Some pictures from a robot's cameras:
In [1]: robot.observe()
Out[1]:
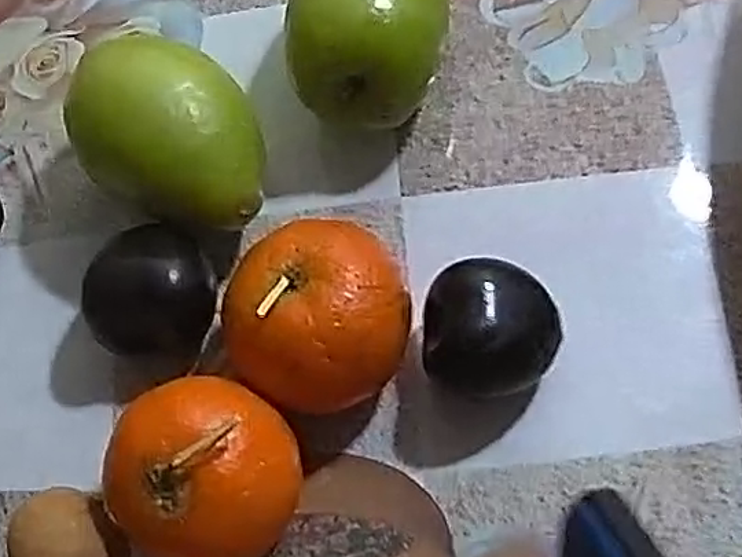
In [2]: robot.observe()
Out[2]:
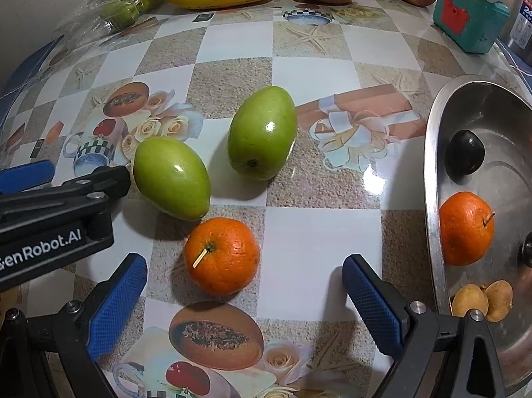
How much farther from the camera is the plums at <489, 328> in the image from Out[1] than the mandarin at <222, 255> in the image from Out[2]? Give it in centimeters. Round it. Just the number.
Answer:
5
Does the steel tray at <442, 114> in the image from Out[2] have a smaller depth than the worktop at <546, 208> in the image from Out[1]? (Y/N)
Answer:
Y
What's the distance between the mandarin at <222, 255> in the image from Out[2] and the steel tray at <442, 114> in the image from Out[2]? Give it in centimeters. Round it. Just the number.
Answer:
14
